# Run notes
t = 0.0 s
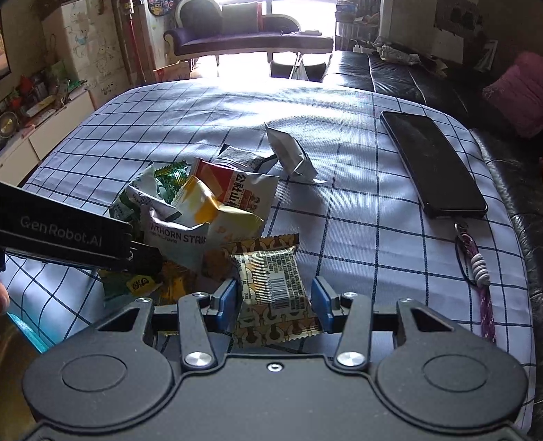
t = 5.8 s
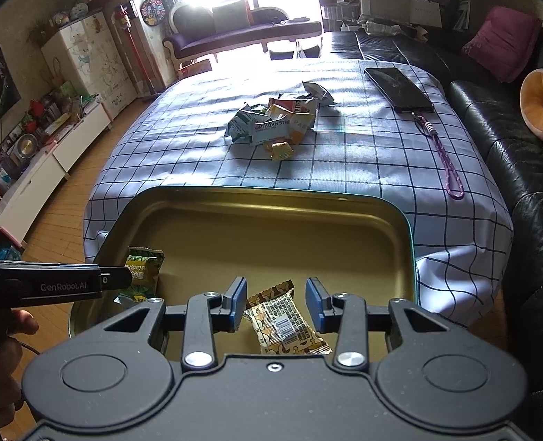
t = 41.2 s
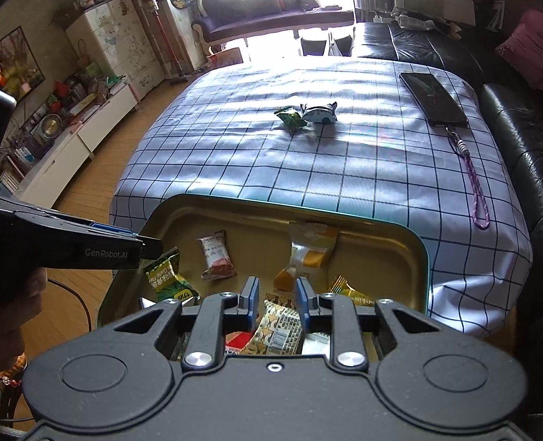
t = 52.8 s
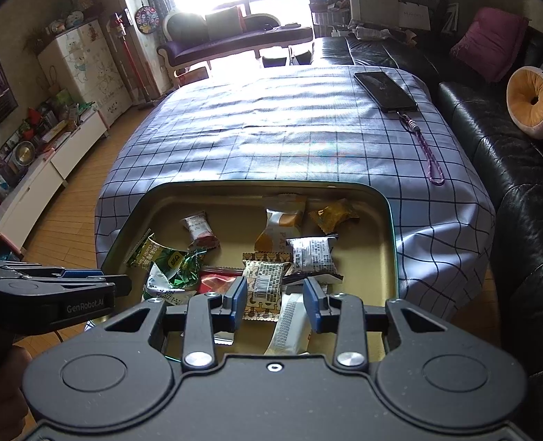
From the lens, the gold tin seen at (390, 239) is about 0.230 meters away.
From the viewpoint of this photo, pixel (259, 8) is 2.296 meters away.
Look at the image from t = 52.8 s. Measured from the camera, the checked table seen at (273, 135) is 0.409 meters away.
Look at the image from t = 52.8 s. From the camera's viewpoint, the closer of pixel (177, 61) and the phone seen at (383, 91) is the phone seen at (383, 91).
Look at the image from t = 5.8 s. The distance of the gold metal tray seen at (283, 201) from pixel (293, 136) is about 0.126 meters.
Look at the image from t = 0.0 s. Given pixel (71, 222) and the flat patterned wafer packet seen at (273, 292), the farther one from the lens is the flat patterned wafer packet seen at (273, 292).
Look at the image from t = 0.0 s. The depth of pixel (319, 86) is 0.353 meters.
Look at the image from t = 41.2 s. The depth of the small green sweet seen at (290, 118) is 0.378 meters.
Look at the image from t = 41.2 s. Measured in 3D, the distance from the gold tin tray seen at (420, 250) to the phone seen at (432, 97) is 0.315 meters.
